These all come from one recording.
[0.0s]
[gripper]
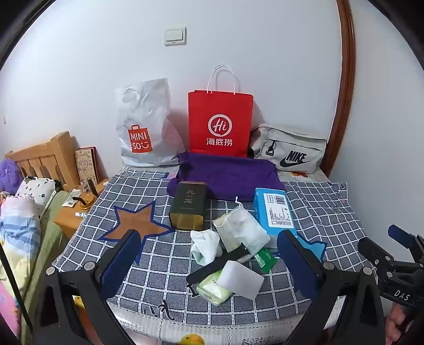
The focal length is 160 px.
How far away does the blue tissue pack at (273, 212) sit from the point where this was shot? 14.3 inches
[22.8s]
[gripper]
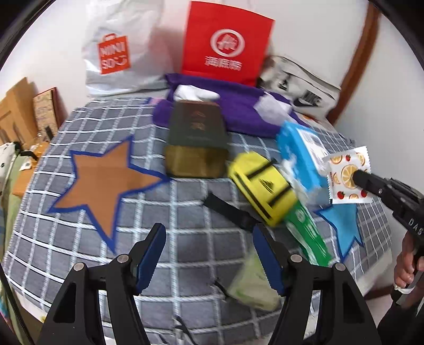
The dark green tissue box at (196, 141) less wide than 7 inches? yep
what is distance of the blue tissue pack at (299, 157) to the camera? 9.2 inches
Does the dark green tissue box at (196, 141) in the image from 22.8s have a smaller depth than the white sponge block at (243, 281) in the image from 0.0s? yep
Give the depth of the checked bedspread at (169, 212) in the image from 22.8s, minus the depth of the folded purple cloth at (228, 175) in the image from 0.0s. -14.9 inches
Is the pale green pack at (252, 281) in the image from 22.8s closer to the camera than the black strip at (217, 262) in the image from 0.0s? yep
